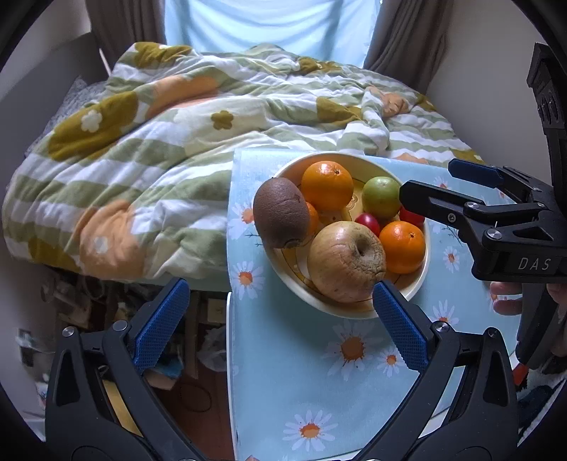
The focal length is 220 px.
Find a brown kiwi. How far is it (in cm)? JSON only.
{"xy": [280, 207], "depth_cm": 17.5}
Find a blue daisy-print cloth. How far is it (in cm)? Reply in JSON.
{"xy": [318, 381], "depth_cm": 16.1}
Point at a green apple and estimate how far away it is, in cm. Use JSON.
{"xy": [381, 192], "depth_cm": 22.1}
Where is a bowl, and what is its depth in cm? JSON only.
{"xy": [300, 285], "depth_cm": 18.3}
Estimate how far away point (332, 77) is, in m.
0.83
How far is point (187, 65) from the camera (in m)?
0.58
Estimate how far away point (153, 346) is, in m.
0.07
